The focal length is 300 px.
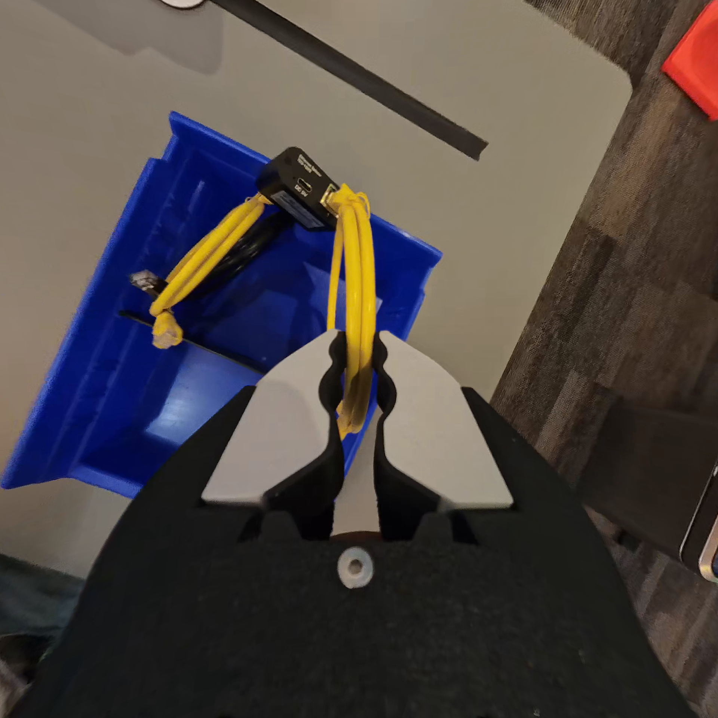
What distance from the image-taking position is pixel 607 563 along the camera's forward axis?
5.4 centimetres

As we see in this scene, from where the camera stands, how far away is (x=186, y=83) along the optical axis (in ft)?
0.969

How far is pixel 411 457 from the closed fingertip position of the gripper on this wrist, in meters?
0.080

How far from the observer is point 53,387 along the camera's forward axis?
20.6 cm

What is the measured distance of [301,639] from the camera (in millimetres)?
42

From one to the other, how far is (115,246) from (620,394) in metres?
1.505

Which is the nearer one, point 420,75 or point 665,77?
point 420,75

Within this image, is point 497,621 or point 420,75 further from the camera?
point 420,75

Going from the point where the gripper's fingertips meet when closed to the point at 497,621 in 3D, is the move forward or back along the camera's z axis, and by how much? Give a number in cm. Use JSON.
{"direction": "back", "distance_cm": 9.9}

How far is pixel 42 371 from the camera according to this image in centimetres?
29.1

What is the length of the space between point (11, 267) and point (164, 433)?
0.687 ft

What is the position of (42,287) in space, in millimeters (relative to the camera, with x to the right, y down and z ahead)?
(-303, -68, 288)

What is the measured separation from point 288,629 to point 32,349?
395 mm

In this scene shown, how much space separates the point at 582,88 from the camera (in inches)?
13.64

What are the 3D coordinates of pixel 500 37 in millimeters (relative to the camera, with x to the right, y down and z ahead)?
(156, -355, 332)

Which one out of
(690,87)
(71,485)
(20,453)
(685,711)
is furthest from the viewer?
(690,87)

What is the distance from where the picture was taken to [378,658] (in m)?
0.040

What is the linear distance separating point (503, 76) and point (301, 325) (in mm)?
356

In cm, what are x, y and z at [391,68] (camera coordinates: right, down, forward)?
(3.4, -30.7, 31.9)

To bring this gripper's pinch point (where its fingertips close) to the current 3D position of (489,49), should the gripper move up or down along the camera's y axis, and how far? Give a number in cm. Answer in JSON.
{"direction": "up", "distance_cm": 33.0}

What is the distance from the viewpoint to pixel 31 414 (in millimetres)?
203

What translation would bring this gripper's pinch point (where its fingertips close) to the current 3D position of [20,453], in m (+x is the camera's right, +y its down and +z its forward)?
(-0.229, 0.074, 0.061)

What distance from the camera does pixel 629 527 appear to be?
95.0cm

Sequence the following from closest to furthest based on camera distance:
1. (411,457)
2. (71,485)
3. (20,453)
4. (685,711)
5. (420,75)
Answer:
1. (685,711)
2. (411,457)
3. (20,453)
4. (71,485)
5. (420,75)

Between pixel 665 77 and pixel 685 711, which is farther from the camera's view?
pixel 665 77

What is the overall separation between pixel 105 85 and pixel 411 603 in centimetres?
45.6

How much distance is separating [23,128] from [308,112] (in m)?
0.264
